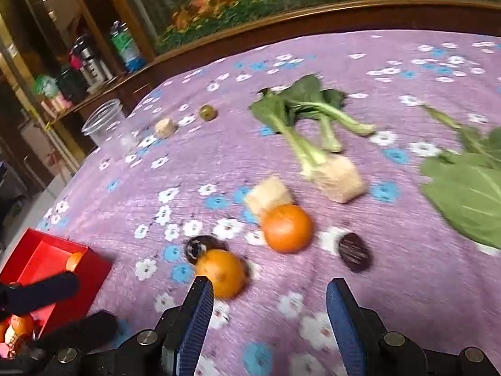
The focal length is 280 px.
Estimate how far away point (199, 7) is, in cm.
104.3
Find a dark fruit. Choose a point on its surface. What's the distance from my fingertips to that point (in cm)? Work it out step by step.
Where the fingertips would meet: pixel (270, 287), depth ~ 12.9 cm
Dark fruit: pixel (354, 252), depth ~ 16.5 cm
Forward = object depth - fingertip depth = 16.5 - 12.9 = 3.6 cm
Right of the fingertips ~ 5.2 cm
Down from the fingertips ~ -1.1 cm
Total distance = sqrt(forward**2 + right**2 + down**2) = sqrt(3.6**2 + 5.2**2 + (-1.1)**2) = 6.4 cm
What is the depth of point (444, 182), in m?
0.182
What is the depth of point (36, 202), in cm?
264.0
